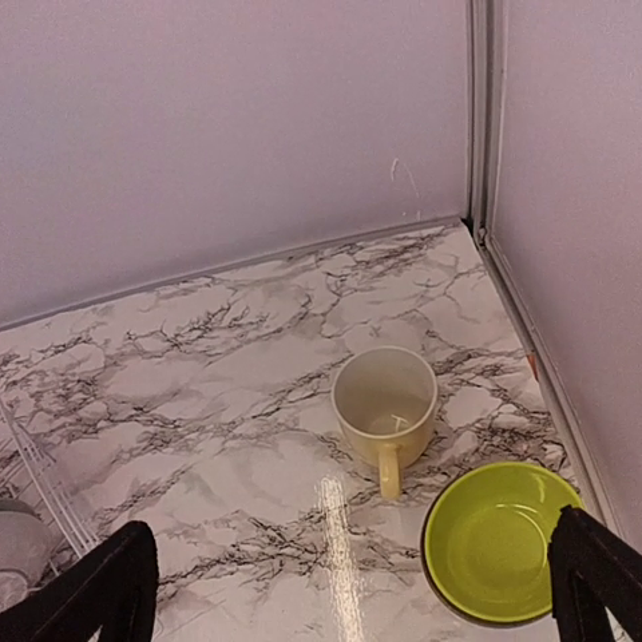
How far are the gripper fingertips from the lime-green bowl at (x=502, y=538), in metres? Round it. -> 0.26
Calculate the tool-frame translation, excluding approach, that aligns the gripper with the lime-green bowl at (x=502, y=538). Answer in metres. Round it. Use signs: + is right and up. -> 0.11, -0.19
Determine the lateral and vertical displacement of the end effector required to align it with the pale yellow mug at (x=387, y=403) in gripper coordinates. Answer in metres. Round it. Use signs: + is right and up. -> 0.04, -0.16
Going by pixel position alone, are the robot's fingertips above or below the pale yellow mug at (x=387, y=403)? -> below
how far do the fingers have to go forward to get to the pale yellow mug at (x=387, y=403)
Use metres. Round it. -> 0.27
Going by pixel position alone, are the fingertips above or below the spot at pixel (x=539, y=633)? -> above
